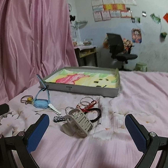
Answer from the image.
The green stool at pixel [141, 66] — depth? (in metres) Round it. About 1.66 m
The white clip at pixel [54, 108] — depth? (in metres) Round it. About 0.25 m
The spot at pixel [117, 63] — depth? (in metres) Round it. About 2.07 m
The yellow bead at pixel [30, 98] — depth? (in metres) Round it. About 0.28 m
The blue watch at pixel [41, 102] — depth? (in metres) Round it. About 0.26 m
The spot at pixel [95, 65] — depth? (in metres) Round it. About 2.27 m
